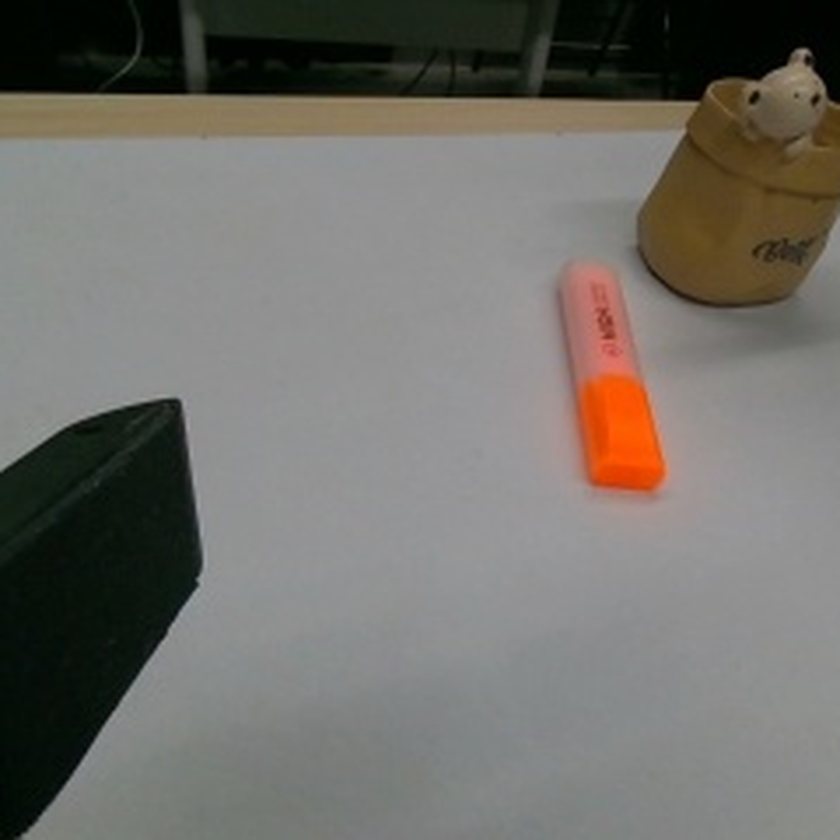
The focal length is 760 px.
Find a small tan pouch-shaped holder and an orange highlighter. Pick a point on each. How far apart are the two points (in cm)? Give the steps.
Small tan pouch-shaped holder: pixel (743, 204), depth ~ 31.1 cm
Orange highlighter: pixel (621, 432), depth ~ 25.0 cm
Gap in the image plane ~ 10.9 cm
Depth gap = 31.1 - 25.0 = 6.1 cm
Total distance = sqrt(gap in the image plane**2 + depth gap**2) = sqrt(10.9**2 + 6.1**2) = 12.5 cm
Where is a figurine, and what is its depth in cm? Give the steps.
Pixel: (785, 99)
Opposite edges: (768, 78), (810, 138)
Size in pixels = sqrt((810 - 768)**2 + (138 - 78)**2) = 73 px
True size ~ 2.8 cm
Depth = focal length * true size / size in pixels = 760 * 2.8 / 73 = 29.2 cm
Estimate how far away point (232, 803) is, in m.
0.161
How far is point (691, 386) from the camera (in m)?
0.298
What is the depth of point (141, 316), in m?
0.266
